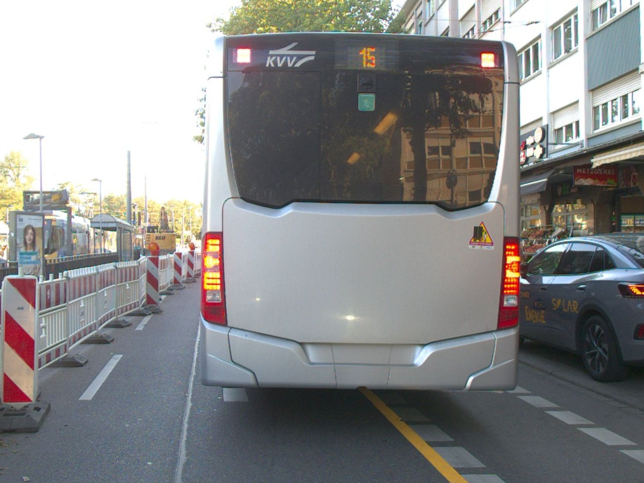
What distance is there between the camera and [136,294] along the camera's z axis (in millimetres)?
15478

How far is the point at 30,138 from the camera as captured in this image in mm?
22684

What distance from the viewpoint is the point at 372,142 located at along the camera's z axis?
573 centimetres

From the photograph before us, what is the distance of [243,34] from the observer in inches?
230

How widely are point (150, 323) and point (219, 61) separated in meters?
9.29

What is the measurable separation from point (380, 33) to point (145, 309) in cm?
1153

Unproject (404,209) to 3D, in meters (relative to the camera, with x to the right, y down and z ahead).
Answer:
(0.63, -0.24, 5.74)

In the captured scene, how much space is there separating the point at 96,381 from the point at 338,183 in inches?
153

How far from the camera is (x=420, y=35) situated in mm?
5847

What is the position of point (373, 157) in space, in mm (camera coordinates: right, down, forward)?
(392, -615, 5810)

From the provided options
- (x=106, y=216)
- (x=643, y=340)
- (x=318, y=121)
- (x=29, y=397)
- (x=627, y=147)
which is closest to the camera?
(x=318, y=121)

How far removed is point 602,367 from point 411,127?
431 centimetres

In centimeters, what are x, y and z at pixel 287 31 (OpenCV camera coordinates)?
(-26, -154, 580)

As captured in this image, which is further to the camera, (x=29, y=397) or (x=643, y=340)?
(x=643, y=340)

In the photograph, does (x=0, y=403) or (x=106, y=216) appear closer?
(x=0, y=403)

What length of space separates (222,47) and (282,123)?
716 millimetres

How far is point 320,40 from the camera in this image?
228 inches

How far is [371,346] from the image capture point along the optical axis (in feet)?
18.8

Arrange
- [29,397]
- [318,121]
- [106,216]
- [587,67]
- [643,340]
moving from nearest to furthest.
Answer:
[318,121] < [29,397] < [643,340] < [587,67] < [106,216]

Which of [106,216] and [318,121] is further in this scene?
[106,216]

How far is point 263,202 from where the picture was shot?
5790 millimetres

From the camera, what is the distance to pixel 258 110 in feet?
18.7

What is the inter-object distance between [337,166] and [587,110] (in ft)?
62.4
